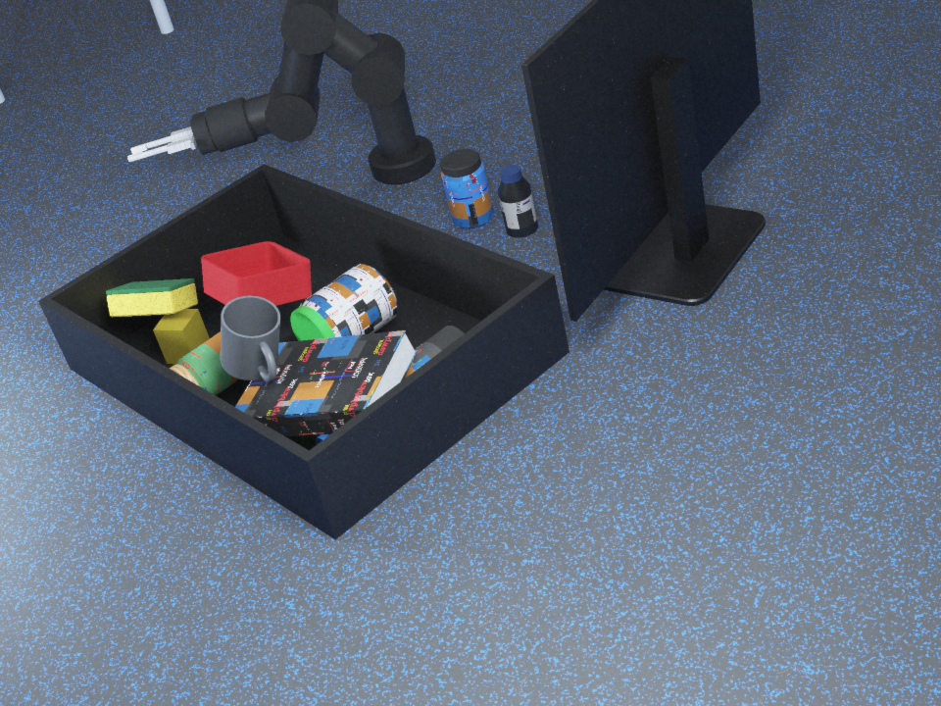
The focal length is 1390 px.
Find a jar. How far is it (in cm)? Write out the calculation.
Location: (467, 188)
Opposite edges: (457, 150), (476, 228)
Span in the image = √((476 - 457)² + (228 - 150)²) = 80 px
Real span ≈ 11.7 cm
Depth = focal length · real span / span in the image = 1390 · 11.7 / 80 = 203.3 cm
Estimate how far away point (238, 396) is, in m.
1.824
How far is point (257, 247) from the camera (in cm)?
188.2
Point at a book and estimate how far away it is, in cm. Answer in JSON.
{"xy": [327, 381], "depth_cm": 166.2}
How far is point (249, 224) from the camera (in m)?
2.085
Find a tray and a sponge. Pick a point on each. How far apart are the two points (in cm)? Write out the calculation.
Tray: at (259, 284), depth ≈ 177.2 cm
Sponge: at (152, 297), depth ≈ 187.3 cm
Offset in the image plane ≈ 16.0 cm
Depth offset = 187.3 - 177.2 = 10.1 cm
Distance = √(offset in the image plane² + depth offset²) = √(16.0² + 10.1²) = 18.9 cm
